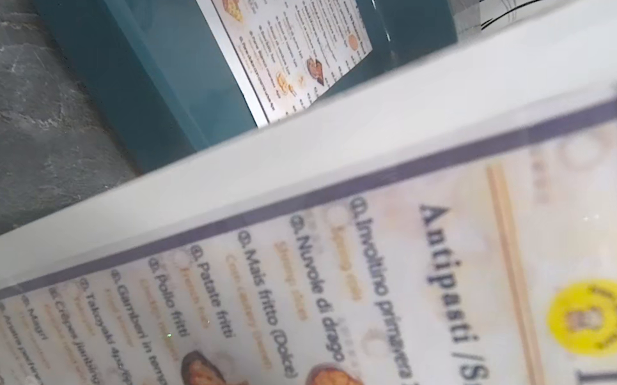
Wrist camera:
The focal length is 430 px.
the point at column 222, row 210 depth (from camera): 3.4 in.
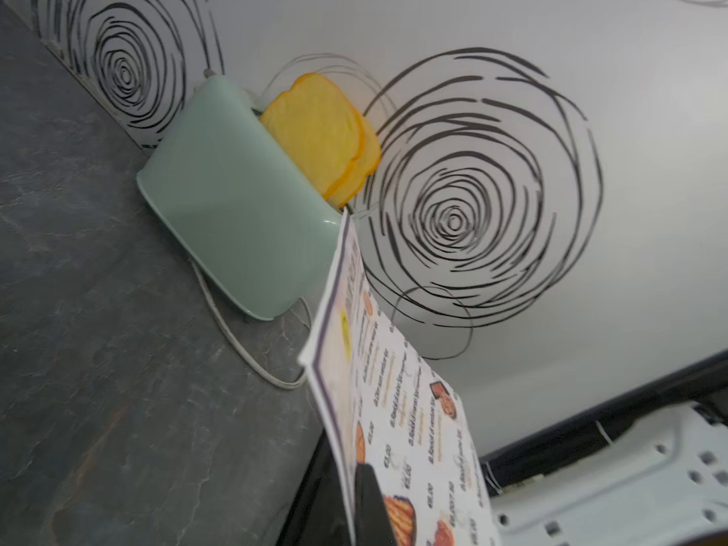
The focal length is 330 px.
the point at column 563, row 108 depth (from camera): 14.3 in.
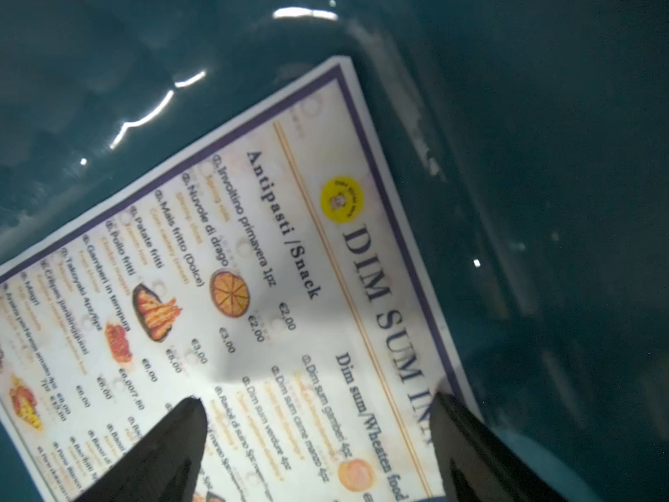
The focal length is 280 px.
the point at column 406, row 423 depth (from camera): 3.9 in.
